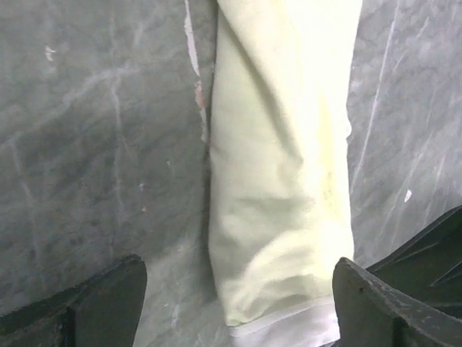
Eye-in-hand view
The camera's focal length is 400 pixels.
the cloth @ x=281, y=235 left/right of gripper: Right
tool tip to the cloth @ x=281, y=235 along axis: 0.5 in
